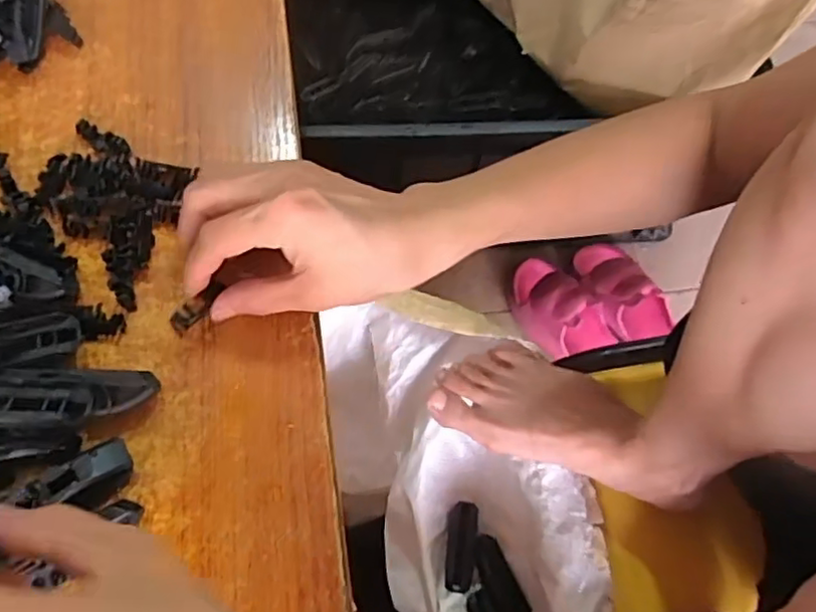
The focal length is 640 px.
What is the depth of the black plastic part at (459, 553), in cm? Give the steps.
Edge pixels: (463, 501), (458, 594)
Physical span ≈ 7.7 cm
Span in pixels = sqrt((463 - 458)^2 + (594 - 501)^2) = 93 px
Depth = focal length * physical span / span in pixels = 640 * 7.7 / 93 = 53.0 cm
